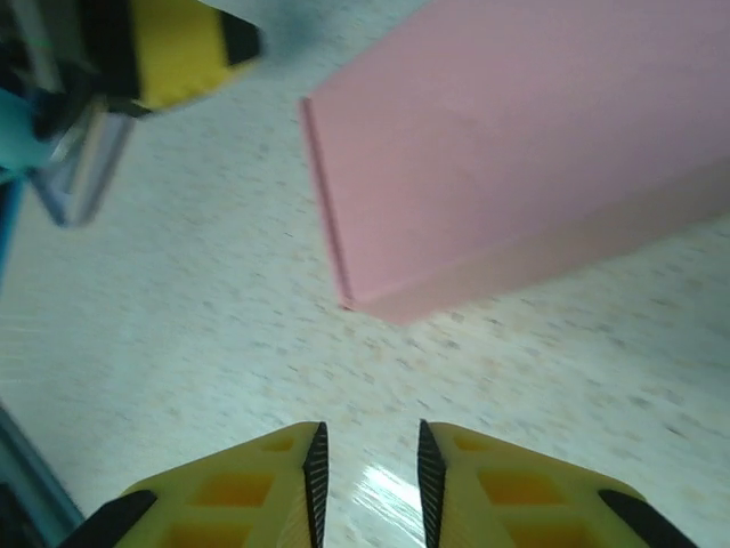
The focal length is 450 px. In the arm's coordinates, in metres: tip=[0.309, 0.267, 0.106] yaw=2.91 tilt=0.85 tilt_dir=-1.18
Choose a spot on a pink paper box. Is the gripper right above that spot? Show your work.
Pink paper box: pixel (510, 143)
Spot straight below the gripper: (512, 408)
Offset right in the picture ~ 0.020 m
Offset up in the picture ~ 0.085 m
Picture right, in the arm's axes = (cos(yaw), sin(yaw)) = (cos(2.91), sin(2.91)) = (-0.973, 0.230)
Picture up, in the arm's axes = (-sin(yaw), cos(yaw)) = (-0.230, -0.973)
Move = offset right * picture right + offset up * picture up = 0.020 * (-0.973, 0.230) + 0.085 * (-0.230, -0.973) = (-0.039, -0.078) m
Target = tip + move = (0.309, 0.267) + (-0.039, -0.078) = (0.270, 0.189) m
Length of the move = sqrt((-0.039)**2 + (-0.078)**2) = 0.087 m
Lined up (within 0.02 m)? 0.087 >= 0.02, so no
